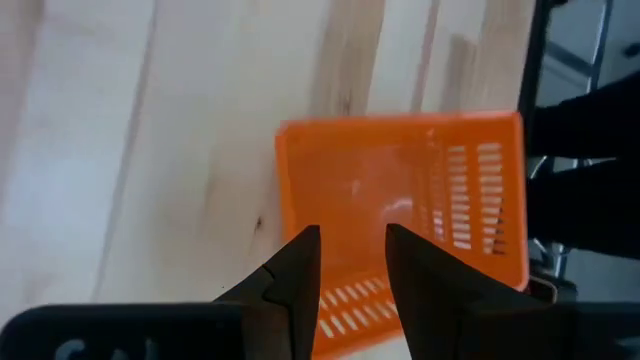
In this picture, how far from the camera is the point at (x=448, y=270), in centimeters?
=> Approx. 7.2cm.
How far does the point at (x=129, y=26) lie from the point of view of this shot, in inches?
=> Approx. 6.5in.
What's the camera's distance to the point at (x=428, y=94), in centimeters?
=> Approx. 23.7cm.
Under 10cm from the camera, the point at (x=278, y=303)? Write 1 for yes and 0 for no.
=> 1
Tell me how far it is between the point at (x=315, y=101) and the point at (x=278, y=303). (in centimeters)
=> Approx. 16.4cm.
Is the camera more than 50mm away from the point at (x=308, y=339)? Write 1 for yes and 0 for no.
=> 1
